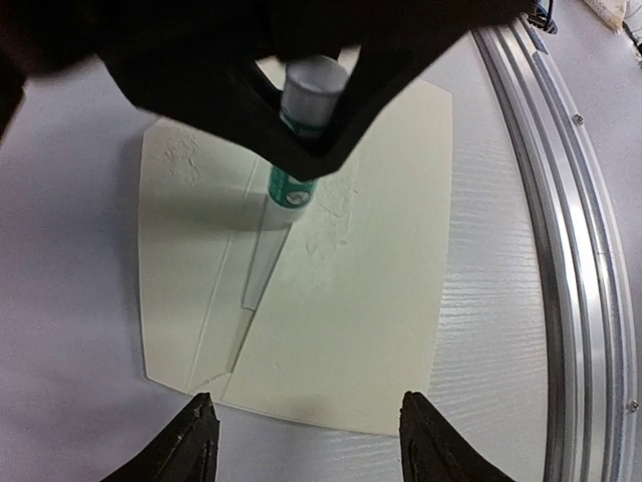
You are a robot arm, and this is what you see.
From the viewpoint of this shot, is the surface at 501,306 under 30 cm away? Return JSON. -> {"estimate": true}
